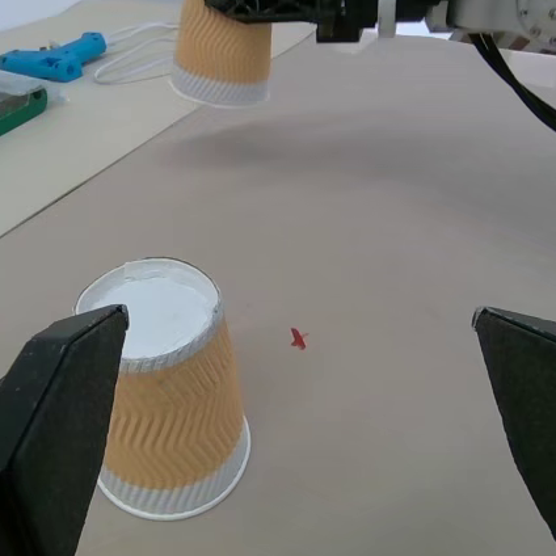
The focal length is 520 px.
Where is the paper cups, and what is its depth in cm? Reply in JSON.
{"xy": [164, 394], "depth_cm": 16.3}
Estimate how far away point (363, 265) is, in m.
0.318
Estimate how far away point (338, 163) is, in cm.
41.8
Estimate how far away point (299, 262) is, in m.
0.319
